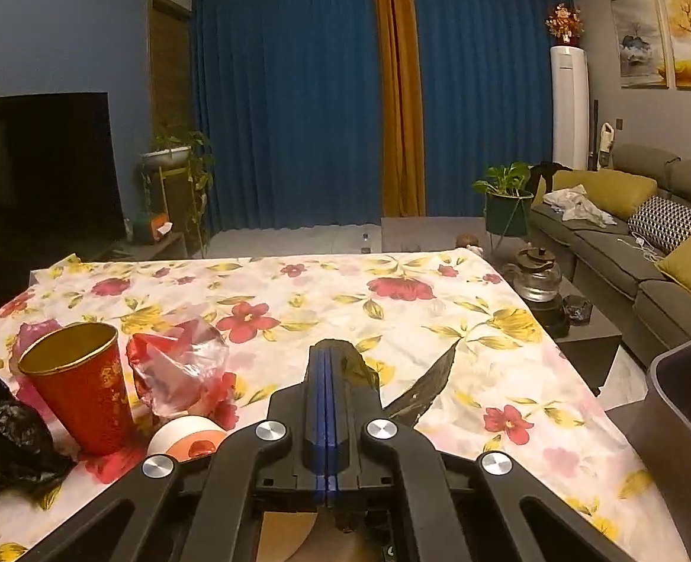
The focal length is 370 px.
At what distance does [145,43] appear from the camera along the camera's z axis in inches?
75.50

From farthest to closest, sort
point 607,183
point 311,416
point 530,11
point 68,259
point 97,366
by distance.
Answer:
point 530,11
point 607,183
point 68,259
point 97,366
point 311,416

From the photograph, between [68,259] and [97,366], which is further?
[68,259]

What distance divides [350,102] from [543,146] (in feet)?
5.911

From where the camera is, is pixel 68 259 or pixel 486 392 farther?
pixel 68 259

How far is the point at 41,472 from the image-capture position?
6.27 inches

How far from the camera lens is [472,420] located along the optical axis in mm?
244

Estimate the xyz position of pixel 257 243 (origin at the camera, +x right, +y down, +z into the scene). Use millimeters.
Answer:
(-706, -298, 2897)

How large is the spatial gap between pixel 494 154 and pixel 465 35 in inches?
43.64

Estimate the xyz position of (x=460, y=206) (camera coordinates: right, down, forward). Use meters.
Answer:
(1.037, -0.659, 3.144)

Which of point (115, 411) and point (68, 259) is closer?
point (115, 411)

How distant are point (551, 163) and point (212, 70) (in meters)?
3.040

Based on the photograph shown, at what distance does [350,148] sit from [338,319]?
9.396ft

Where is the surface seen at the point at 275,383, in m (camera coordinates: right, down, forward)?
(-0.058, 0.086, 0.293)

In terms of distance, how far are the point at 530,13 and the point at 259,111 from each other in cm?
270.8

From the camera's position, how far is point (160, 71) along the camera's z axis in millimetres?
2261

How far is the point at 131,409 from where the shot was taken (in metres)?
0.252

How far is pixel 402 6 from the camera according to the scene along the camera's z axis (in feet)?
8.121

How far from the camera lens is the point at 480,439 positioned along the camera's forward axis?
225mm

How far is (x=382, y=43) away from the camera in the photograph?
2.625 m

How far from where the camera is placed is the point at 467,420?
0.244 metres

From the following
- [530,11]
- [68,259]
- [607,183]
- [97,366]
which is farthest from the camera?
[530,11]

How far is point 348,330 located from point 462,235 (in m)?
1.305
